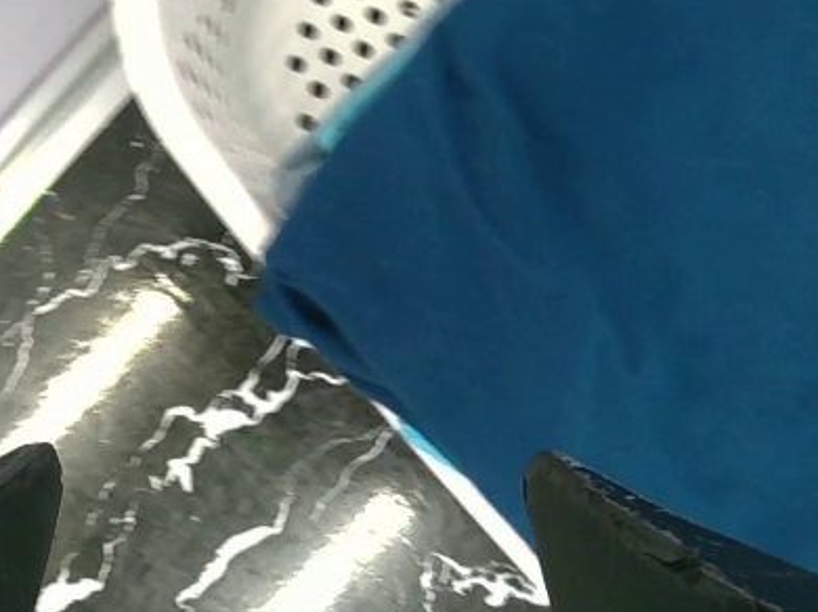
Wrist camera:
Q: Would a gripper nudging the blue cloth at (642, 229) straight to the image's closest side edge push it right or left? Format: JSON
A: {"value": "right"}
Q: After spinning the image half a turn, is the blue cloth at (642, 229) on the left-hand side? Format: JSON
A: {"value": "yes"}
